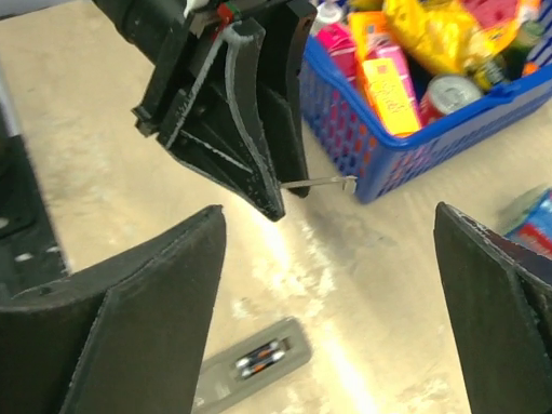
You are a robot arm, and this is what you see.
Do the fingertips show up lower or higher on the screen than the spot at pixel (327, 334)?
Higher.
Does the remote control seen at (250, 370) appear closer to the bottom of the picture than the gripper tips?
Yes.
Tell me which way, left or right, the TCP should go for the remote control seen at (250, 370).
Left.
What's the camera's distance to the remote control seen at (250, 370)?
Approximately 41.7cm.
